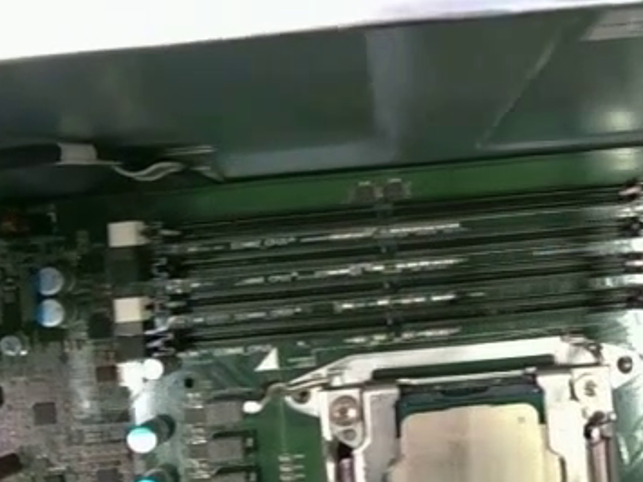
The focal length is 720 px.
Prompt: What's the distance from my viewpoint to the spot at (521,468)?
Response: approximately 7.7 inches

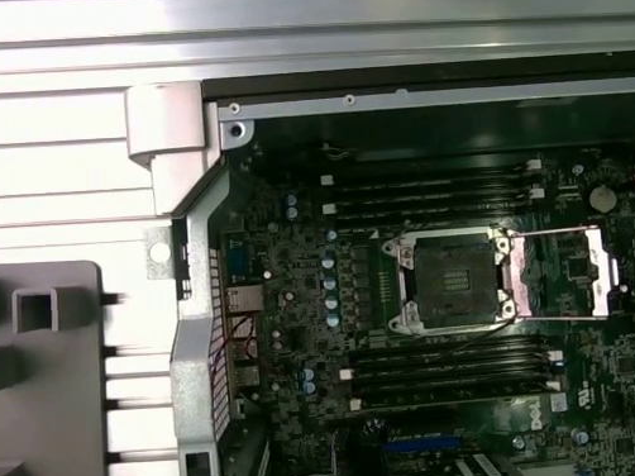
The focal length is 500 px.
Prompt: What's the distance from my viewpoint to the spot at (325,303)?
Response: approximately 14.0 inches

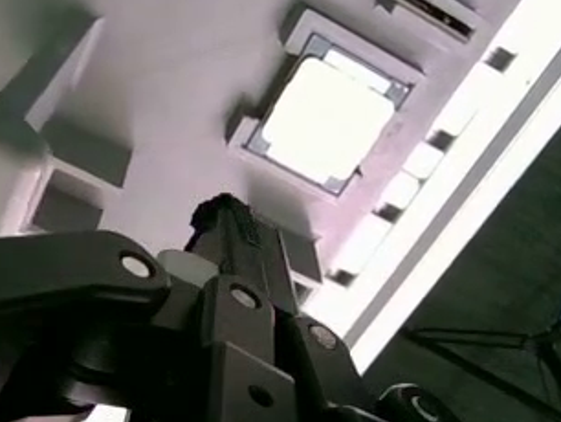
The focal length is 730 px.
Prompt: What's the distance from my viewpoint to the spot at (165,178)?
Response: approximately 12.9 inches

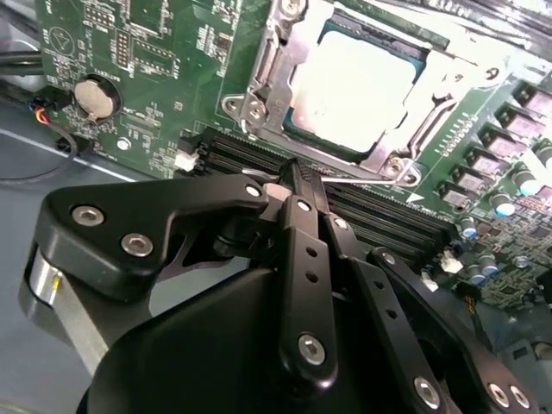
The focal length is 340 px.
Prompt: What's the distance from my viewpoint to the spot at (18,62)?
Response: approximately 7.2 inches

